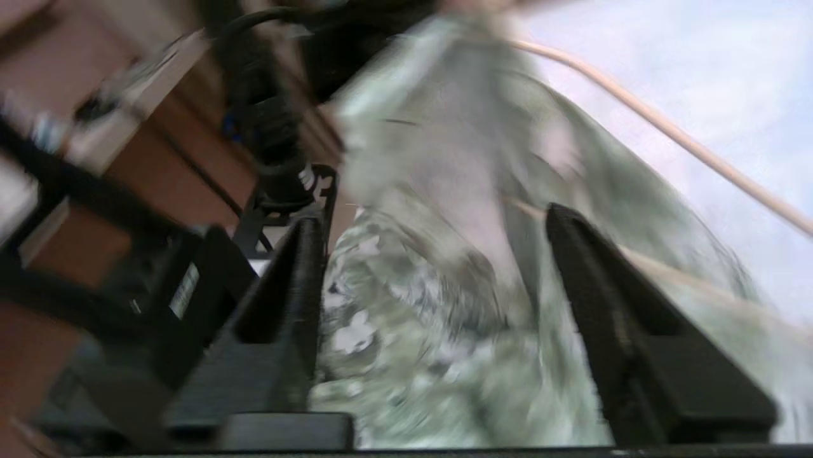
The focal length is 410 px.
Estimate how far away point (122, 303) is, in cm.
26.7
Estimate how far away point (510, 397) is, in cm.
31.6
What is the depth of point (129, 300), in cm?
27.4
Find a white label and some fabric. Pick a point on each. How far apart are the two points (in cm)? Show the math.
White label: pixel (179, 304), depth ≈ 29.6 cm
Fabric: pixel (453, 366), depth ≈ 36.4 cm
Difference in the image plane ≈ 21.7 cm
Depth difference = 36.4 - 29.6 = 6.8 cm
Total distance = √(difference in the image plane² + depth difference²) = √(21.7² + 6.8²) = 22.7 cm
